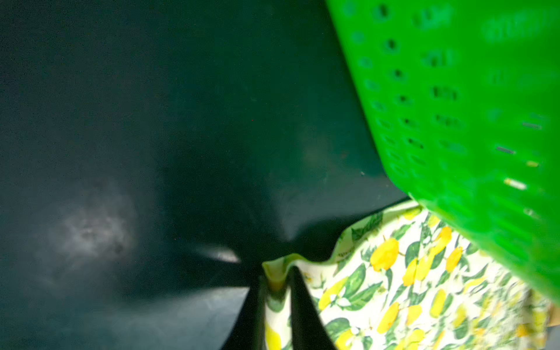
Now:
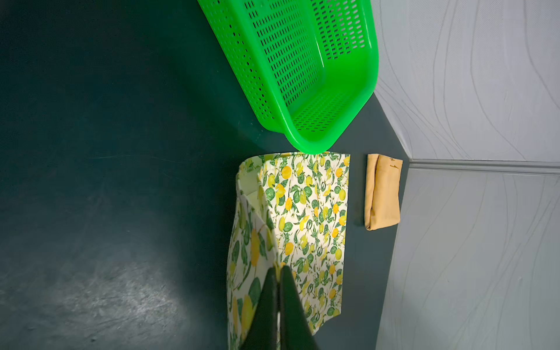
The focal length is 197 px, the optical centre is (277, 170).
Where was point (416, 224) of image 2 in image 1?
out of view
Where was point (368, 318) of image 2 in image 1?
out of view
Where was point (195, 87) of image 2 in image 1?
[167, 75]
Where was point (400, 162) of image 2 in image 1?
out of view
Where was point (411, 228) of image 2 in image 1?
out of view
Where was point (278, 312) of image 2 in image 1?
on the gripper
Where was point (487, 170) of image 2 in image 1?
out of view
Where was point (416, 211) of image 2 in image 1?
out of view
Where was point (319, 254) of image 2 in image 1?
out of view
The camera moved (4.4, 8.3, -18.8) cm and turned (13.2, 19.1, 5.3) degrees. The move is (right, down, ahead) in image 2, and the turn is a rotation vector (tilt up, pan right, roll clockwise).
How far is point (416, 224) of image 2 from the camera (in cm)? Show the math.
Match in image 1: out of view, so can't triangulate
Depth by eye ≈ 72.0 cm
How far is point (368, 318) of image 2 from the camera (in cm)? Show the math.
Match in image 1: out of view, so can't triangulate
Depth by eye ≈ 58.6 cm
